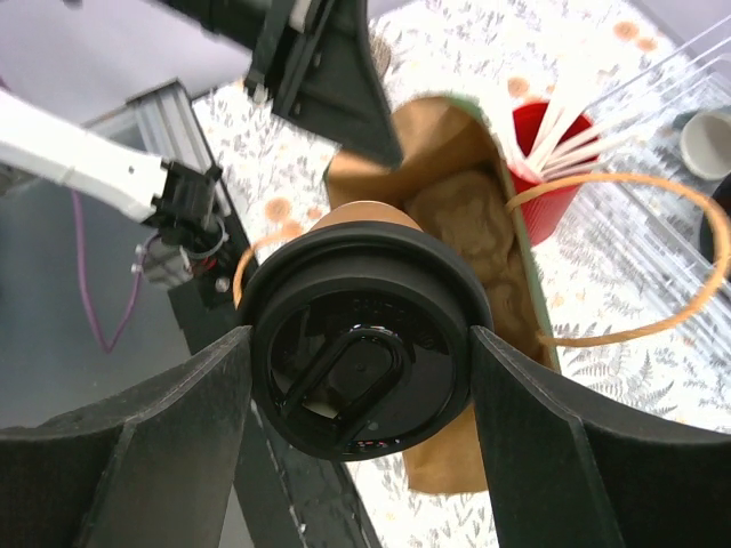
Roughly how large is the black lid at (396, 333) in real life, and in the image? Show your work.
Actual span ~ 7.6 cm
Edges: (252, 358), (489, 318)
Span in pixels = sqrt((489 - 252)**2 + (358 - 318)**2) = 240 px
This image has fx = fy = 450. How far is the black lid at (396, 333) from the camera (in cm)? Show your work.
Distance from the camera = focal length * actual span / span in pixels = 450 * 7.6 / 240 = 14.2 cm
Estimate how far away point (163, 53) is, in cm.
69.9
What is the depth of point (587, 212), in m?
0.597
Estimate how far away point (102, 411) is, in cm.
7.9
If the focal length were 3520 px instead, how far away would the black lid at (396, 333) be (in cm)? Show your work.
Distance from the camera = focal length * actual span / span in pixels = 3520 * 7.6 / 240 = 111.5 cm
